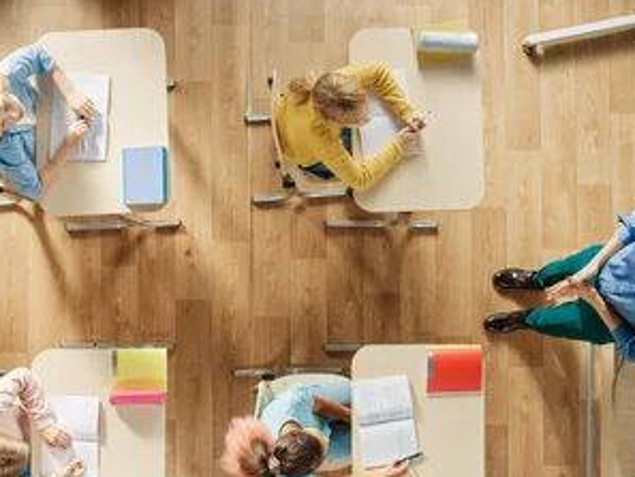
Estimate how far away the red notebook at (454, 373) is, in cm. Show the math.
Edges: (426, 370), (483, 370)
Actual size ≈ 20.3 cm
Size in pixels = 483 - 426 = 57 px
Focal length ≈ 710 px
Depth = focal length × actual size / size in pixels = 710 × 20.3 / 57 = 252.9 cm
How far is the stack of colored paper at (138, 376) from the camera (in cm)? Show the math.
Edges: (112, 377), (167, 377)
Actual size ≈ 19.6 cm
Size in pixels = 167 - 112 = 55 px
Depth = focal length × actual size / size in pixels = 710 × 19.6 / 55 = 253.0 cm
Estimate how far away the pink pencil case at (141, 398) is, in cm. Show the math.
Edges: (109, 398), (166, 398)
Actual size ≈ 20.2 cm
Size in pixels = 166 - 109 = 57 px
Depth = focal length × actual size / size in pixels = 710 × 20.2 / 57 = 251.6 cm
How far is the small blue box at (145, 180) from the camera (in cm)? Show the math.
Edges: (145, 146), (145, 207)
Actual size ≈ 21.9 cm
Size in pixels = 207 - 146 = 61 px
Depth = focal length × actual size / size in pixels = 710 × 21.9 / 61 = 254.9 cm
